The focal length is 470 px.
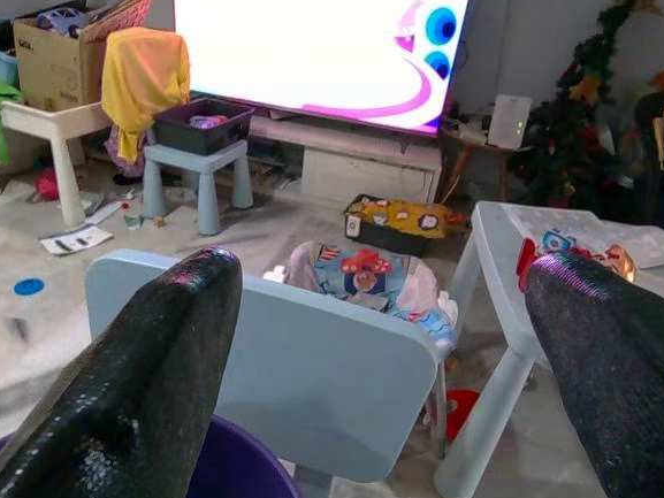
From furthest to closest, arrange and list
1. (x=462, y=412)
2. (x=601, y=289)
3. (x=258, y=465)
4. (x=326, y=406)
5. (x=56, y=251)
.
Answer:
(x=56, y=251) → (x=462, y=412) → (x=326, y=406) → (x=258, y=465) → (x=601, y=289)

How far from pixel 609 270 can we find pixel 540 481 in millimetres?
1145

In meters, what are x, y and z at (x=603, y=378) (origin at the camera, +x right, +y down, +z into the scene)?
(0.044, 0.021, 0.074)

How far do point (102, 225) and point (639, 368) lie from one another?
182.0 centimetres

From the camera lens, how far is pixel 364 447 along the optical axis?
0.49 metres

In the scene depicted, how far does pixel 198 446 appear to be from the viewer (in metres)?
0.08

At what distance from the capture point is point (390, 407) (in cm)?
46.7

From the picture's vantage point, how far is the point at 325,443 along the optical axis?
502 millimetres

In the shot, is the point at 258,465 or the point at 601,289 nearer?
the point at 601,289

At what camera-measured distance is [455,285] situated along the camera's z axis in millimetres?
1235

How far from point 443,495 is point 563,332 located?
1.03 meters

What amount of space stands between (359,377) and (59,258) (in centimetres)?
136.0

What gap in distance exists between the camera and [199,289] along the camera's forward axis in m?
0.08

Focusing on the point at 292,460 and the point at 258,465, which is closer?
the point at 258,465

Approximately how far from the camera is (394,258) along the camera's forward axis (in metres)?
1.36

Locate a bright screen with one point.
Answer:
(323, 41)

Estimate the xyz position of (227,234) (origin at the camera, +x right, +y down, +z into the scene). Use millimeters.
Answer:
(-381, -56, 1717)

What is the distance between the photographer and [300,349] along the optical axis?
465 millimetres
